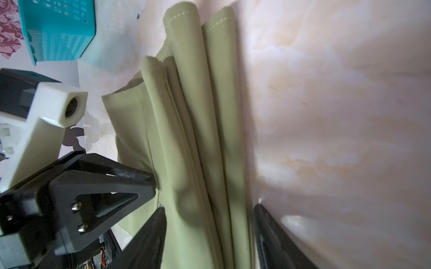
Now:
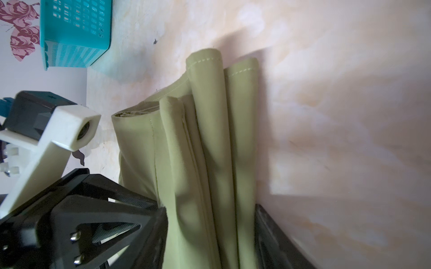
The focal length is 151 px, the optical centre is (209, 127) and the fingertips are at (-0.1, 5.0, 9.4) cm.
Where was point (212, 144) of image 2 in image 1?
[195, 101]
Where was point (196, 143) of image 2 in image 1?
[180, 104]
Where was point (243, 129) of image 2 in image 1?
[225, 83]
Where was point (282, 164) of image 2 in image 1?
[263, 111]
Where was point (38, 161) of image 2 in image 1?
[30, 138]
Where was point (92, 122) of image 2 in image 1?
[79, 100]
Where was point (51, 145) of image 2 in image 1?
[40, 122]
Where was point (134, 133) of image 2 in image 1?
[125, 109]
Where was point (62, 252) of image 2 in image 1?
[65, 221]
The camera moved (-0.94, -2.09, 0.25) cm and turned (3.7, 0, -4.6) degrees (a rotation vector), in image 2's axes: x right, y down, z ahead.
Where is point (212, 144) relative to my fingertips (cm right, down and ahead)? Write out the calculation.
Same point in image 1: (195, 101)
Lens distortion: small, but non-square pixels can throw off triangulation
Depth by eye ≈ 9.4 cm
Right of the camera = (x - centre x) * depth / focal length = (212 - 209) * 9.4 / 151 = 0.2 cm
Down from the camera = (y - centre y) * depth / focal length = (144 - 127) * 9.4 / 151 = 1.1 cm
From the fingertips = (right, down, depth) - fingertips = (0.2, 1.1, 9.4) - (-0.1, 5.0, 9.4) = (0.3, -3.9, 0.0) cm
Between the fingers? no
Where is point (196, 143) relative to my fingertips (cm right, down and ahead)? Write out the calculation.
Same point in image 1: (180, 104)
Lens distortion: small
Corrected for the turn = (180, 104) rotated by (-3.7, 0, 4.6) degrees = (182, 112)
Parallax in y = 112 - 143 = -31 px
Pixels from centre = 112 - 127 = -15 px
Depth = (focal length * move down - pixels from centre * move ahead) / parallax = (151 * (-2.09) - (-15) * 0.25) / (-31) = (-315.59 - (-3.75)) / (-31) = -311.84 / (-31) = 10.1 cm
Right of the camera = (x - centre x) * depth / focal length = (196 - 209) * 10.1 / 151 = -0.9 cm
Down from the camera = (y - centre y) * depth / focal length = (143 - 127) * 10.1 / 151 = 1.1 cm
From the fingertips = (right, down, depth) - fingertips = (-0.9, 1.1, 10.1) - (-0.1, 5.0, 9.4) = (-0.8, -3.9, 0.7) cm
Between the fingers? no
